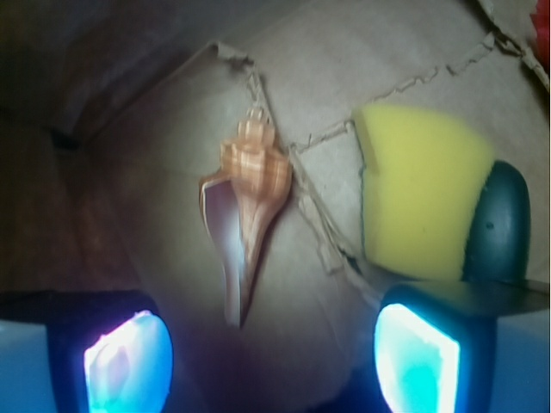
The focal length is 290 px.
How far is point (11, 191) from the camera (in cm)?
9.8
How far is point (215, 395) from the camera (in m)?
0.119
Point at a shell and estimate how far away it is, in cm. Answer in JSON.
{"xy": [242, 197], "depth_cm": 10.0}
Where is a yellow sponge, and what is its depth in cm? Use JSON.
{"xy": [429, 163], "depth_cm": 8.6}
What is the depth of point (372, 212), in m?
0.094
